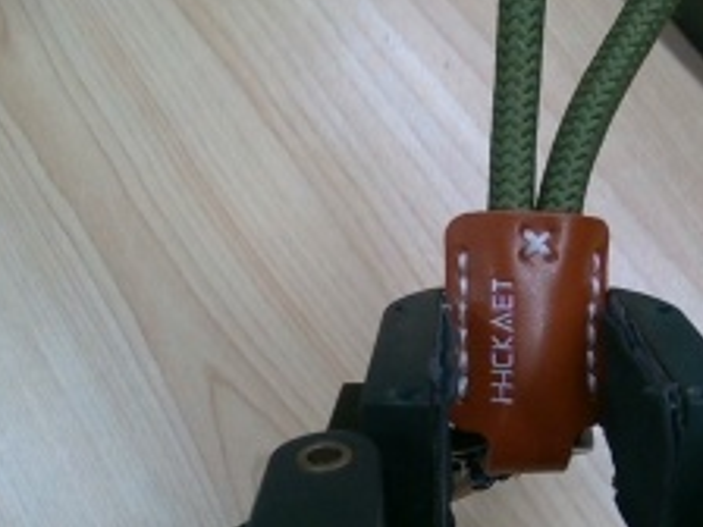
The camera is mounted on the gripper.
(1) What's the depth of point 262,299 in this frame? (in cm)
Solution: Roughly 21.6 centimeters.
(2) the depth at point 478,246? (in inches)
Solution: Roughly 3.8 inches.
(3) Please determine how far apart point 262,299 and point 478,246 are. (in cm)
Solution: Roughly 12.8 centimeters.
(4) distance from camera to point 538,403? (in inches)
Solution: Roughly 3.7 inches.
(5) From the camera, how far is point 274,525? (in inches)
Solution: Roughly 2.4 inches.
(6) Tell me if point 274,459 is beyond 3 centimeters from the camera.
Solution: Yes.
